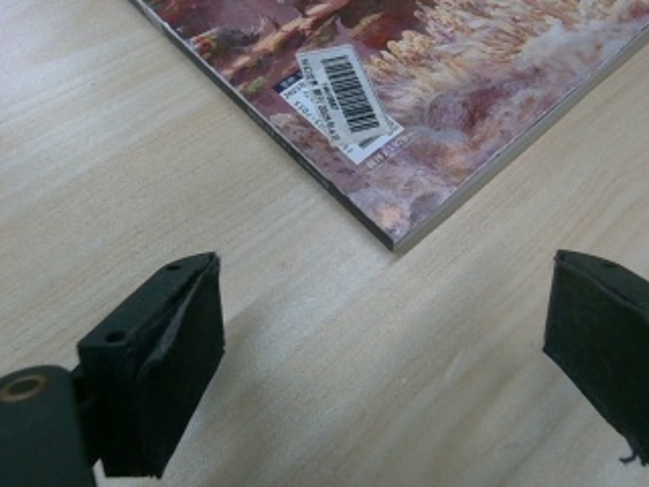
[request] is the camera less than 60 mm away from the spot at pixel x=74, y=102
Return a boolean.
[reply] False
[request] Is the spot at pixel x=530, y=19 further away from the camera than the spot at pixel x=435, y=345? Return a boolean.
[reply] True
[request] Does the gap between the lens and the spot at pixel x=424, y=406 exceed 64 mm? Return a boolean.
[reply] True
